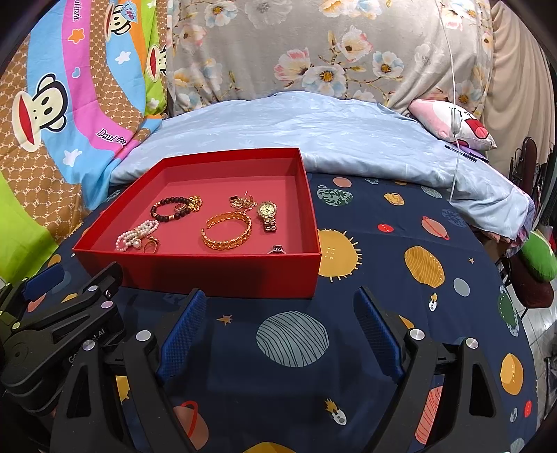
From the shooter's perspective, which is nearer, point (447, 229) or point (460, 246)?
point (460, 246)

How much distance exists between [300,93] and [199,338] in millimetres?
1091

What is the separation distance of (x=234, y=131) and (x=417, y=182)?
432 millimetres

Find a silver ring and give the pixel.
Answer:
[277,249]

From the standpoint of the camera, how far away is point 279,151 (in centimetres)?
32.2

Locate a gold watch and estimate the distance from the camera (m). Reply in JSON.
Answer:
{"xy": [268, 213], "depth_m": 0.245}

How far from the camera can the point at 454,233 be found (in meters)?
0.23

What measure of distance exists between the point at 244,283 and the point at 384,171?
310 mm

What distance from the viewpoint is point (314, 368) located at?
0.12m

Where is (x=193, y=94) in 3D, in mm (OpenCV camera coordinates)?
(-464, -746, 908)

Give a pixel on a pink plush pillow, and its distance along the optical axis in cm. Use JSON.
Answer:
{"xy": [431, 118], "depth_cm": 66.0}

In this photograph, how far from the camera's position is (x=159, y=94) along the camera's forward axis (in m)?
0.69

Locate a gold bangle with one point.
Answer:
(226, 230)

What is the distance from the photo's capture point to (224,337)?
137mm

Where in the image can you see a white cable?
(455, 122)

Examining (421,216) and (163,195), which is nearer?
(421,216)

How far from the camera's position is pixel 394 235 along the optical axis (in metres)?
0.23

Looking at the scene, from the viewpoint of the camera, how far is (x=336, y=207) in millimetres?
271

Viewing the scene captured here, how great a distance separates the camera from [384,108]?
2.833 ft

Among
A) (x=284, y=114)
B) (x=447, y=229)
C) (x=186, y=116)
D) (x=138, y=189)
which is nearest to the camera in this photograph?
(x=447, y=229)

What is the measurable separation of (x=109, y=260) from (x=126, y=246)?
0.07 meters

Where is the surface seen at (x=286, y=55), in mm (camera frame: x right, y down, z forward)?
(32, -847, 762)

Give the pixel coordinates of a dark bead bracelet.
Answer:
(171, 209)
